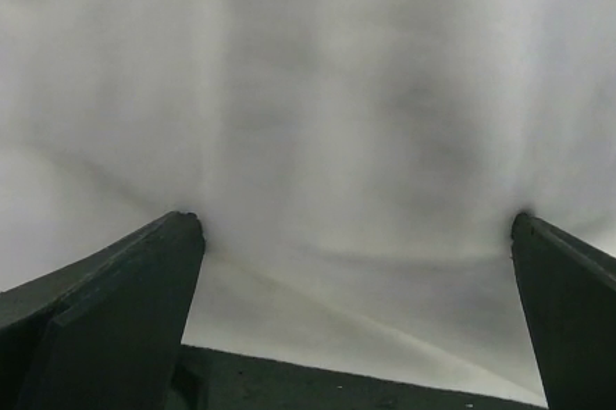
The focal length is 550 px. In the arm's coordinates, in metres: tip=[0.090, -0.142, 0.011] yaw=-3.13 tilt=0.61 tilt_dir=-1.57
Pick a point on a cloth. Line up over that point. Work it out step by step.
Cloth: at (351, 77)
Where the gripper would land: (353, 233)
Gap right in the image ≈ -0.001 m
Gap up in the image ≈ 0.043 m
Image right, in the arm's axes = (cos(yaw), sin(yaw)) = (cos(-3.13), sin(-3.13)) = (-1.000, -0.012)
Image up, in the arm's axes = (-sin(yaw), cos(yaw)) = (0.012, -1.000)
Move = gap right × image right + gap up × image up = -0.001 × (-1.000, -0.012) + 0.043 × (0.012, -1.000) = (0.002, -0.043) m
Target = tip + move = (0.090, -0.142) + (0.002, -0.043) = (0.092, -0.185) m
Distance to move = √(0.002² + (-0.043)²) = 0.043 m
Already lined up (within 0.02 m)? 0.043 ≥ 0.02, so no
